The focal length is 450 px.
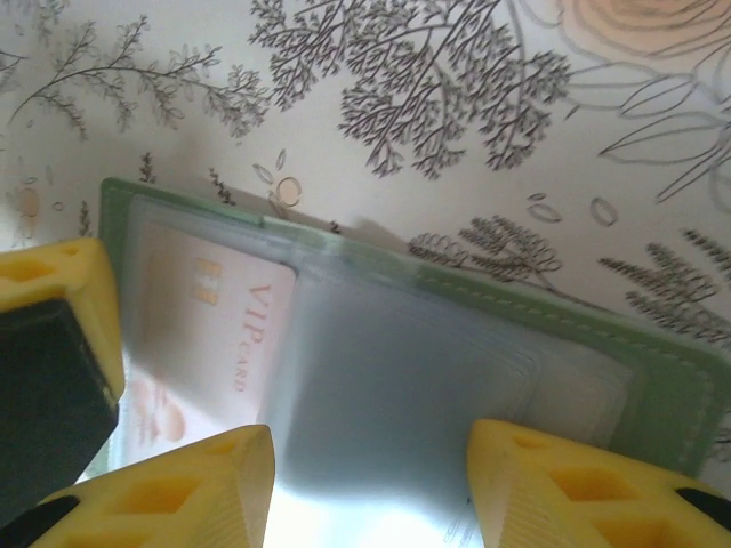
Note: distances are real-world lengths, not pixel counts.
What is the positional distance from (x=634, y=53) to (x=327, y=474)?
110mm

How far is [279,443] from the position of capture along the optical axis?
11.5 centimetres

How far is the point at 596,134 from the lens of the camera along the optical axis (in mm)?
81

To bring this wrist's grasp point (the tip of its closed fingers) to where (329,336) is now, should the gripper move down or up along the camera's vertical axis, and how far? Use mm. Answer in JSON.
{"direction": "up", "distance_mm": 21}

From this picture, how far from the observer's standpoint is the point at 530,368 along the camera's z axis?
87mm

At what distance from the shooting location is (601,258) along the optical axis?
83 millimetres

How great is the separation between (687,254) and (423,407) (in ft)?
0.19

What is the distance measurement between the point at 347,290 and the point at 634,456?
0.213 feet

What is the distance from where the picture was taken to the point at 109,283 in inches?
4.27

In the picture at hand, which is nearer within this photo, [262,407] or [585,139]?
[585,139]

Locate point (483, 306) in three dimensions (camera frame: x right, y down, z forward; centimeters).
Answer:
(2.3, 0.7, 9.1)

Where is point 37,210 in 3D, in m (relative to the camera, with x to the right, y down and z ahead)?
(-0.128, -0.024, 0.170)

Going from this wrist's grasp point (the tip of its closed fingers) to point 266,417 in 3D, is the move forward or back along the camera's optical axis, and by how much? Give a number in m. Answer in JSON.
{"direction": "forward", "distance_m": 0.022}

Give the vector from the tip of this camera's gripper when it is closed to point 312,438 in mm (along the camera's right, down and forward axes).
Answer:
(-15, 5, 17)

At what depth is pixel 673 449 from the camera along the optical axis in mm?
79

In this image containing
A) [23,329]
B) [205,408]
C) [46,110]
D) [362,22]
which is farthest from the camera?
[46,110]

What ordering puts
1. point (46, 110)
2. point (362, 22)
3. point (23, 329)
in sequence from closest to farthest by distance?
1. point (23, 329)
2. point (362, 22)
3. point (46, 110)

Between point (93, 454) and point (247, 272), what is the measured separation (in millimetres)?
54

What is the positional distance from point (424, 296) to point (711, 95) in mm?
61

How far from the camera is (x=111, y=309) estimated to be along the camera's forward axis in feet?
0.34

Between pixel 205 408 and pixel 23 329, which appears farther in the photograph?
pixel 205 408

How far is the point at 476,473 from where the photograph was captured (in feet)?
0.30

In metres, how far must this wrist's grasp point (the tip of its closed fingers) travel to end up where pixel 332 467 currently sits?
0.02

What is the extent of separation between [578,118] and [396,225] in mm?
42

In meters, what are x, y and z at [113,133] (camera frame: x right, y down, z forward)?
(-0.083, -0.046, 0.144)

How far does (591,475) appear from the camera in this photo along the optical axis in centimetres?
7.1

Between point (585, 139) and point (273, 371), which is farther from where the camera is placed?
point (273, 371)
